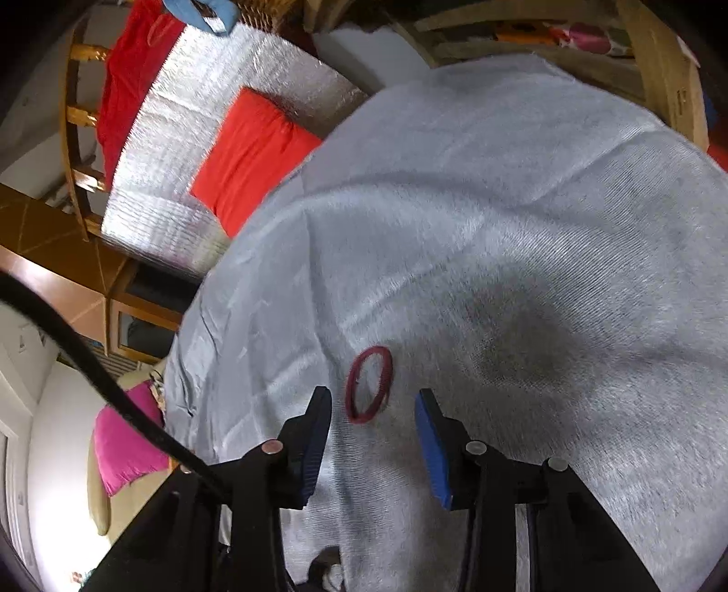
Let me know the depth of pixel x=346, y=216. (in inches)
11.2 inches
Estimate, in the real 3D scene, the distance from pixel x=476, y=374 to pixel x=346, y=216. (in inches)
8.5 inches
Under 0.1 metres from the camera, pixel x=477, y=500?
yep
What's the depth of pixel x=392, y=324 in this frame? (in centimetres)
19.6 centimetres
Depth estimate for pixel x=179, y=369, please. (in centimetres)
72.5 centimetres
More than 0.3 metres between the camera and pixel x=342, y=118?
yep
